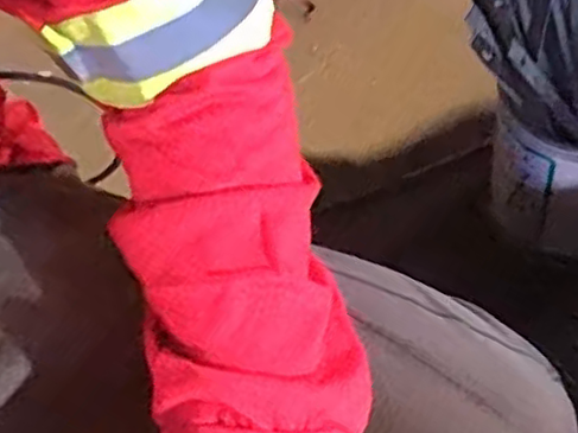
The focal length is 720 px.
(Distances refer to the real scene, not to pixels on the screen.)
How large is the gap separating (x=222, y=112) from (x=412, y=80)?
1.14 m

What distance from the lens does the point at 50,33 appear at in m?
0.35

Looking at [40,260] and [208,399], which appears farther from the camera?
[40,260]

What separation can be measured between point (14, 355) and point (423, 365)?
18.0 cm

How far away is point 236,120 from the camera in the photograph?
347mm

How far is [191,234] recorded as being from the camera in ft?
1.09

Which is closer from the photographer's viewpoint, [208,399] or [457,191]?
[208,399]

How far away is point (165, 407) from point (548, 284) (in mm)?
538

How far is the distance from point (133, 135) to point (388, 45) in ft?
3.72

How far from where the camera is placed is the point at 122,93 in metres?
0.36

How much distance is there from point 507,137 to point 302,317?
0.38m

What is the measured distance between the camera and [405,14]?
137.3 cm

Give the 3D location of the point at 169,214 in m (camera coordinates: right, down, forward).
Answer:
(-0.048, -0.001, 0.345)

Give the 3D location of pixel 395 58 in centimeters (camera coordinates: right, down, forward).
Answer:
(21.5, -31.2, 143.0)

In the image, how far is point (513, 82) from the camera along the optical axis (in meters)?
0.56

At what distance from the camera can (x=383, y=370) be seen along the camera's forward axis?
0.36 metres

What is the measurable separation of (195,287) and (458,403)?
0.432 feet

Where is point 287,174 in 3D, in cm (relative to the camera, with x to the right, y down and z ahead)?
(0.2, -1.9, 35.2)

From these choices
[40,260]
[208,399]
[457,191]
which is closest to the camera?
[208,399]

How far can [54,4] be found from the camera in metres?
0.33

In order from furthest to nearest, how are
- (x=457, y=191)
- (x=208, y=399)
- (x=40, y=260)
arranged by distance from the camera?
(x=457, y=191)
(x=40, y=260)
(x=208, y=399)

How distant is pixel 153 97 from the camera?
0.36 metres
